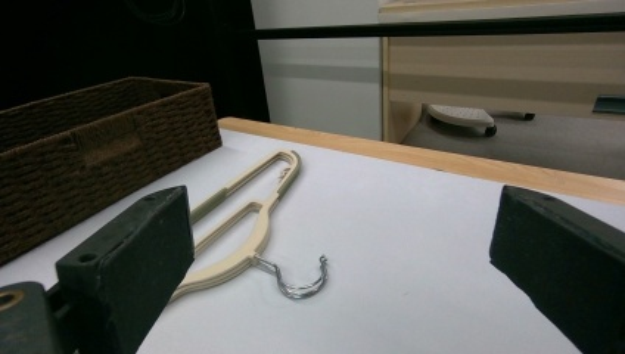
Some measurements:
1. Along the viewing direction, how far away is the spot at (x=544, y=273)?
Somewhere near 78 mm.
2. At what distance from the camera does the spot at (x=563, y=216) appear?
74 mm, roughly.
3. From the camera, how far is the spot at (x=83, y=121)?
I'd say 634 mm.
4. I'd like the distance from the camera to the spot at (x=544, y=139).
I'd estimate 1688 mm.
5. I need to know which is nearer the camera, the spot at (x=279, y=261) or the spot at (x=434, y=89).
Looks like the spot at (x=279, y=261).
